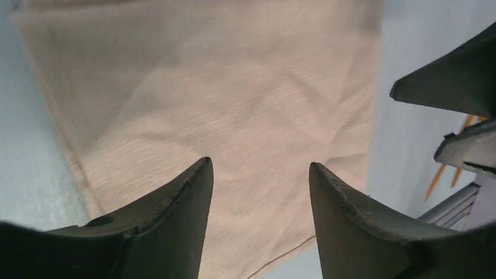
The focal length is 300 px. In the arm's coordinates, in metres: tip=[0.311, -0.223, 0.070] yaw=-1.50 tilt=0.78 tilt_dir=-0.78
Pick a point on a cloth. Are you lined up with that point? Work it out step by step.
Cloth: pixel (230, 97)
Where the gripper would land, going straight down: (205, 132)
Error right in the picture ≈ 0.020 m
Error up in the picture ≈ 0.020 m
Picture right, in the arm's axes = (cos(yaw), sin(yaw)) = (cos(-1.50), sin(-1.50)) = (0.071, -0.997)
Picture up, in the arm's axes = (-sin(yaw), cos(yaw)) = (0.997, 0.071)
Move = error right · picture right + error up · picture up = 0.020 · (0.071, -0.997) + 0.020 · (0.997, 0.071) = (0.021, -0.019) m
Target = tip + move = (0.311, -0.223) + (0.021, -0.019) = (0.332, -0.242) m
Distance to move = √(0.021² + (-0.019)²) = 0.028 m
Lined up (within 0.02 m)? 0.028 ≥ 0.02, so no
